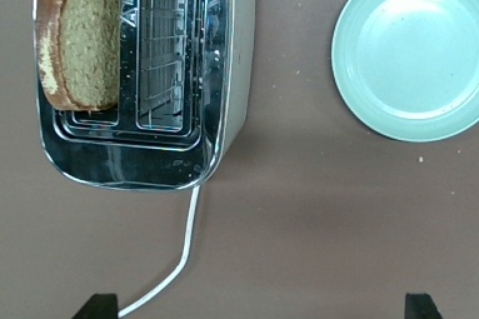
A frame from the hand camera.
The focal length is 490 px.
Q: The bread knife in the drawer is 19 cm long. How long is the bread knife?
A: The bread knife is 19 cm long.
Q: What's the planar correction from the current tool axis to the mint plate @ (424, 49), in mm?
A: Approximately 155 millimeters right and 108 millimeters up.
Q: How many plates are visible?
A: One plate
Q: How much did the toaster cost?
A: The photo can't show what the toaster cost.
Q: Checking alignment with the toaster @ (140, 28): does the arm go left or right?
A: Left, judging by the image.
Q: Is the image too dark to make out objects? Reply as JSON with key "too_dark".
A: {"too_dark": false}
